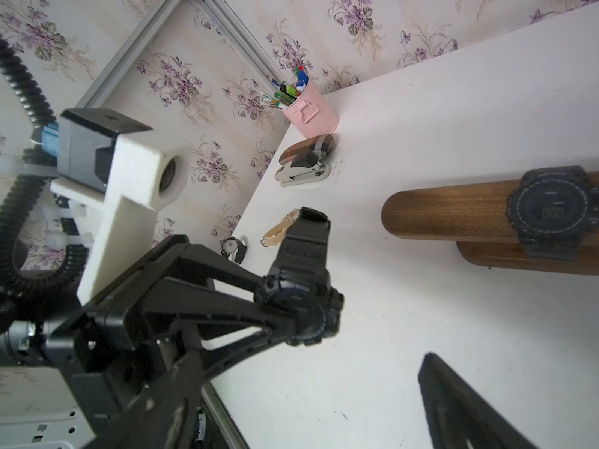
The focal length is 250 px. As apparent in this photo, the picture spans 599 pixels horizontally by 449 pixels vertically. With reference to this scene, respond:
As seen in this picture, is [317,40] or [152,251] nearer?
[152,251]

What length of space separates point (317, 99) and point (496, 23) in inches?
13.06

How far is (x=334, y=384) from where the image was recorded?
1.072 feet

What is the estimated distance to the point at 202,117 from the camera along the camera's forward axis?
687 mm

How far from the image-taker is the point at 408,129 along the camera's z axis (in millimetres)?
442

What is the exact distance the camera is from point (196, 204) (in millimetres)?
709

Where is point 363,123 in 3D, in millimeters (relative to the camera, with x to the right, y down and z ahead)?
(138, -202, 539)

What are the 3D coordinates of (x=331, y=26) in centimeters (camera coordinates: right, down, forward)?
(7.5, -42.3, 57.3)

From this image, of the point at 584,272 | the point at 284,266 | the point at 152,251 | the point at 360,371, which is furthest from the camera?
the point at 360,371

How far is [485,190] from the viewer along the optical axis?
225 millimetres

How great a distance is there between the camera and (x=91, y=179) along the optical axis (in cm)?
12.0

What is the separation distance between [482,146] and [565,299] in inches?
7.85

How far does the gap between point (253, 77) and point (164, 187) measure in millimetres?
745

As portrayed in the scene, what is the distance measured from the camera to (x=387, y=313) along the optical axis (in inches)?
12.66

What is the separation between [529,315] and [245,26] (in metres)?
0.82

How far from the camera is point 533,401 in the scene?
0.679 feet

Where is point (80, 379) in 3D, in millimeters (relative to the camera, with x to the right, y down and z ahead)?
(-101, 66, 119)

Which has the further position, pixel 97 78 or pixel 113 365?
pixel 97 78

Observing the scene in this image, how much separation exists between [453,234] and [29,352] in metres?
0.32

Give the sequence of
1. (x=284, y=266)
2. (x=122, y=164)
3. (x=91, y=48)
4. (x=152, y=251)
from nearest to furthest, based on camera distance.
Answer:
(x=122, y=164), (x=284, y=266), (x=152, y=251), (x=91, y=48)

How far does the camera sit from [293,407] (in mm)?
350

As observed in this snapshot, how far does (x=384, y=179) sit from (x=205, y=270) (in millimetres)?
346

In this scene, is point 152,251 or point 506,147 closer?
point 152,251
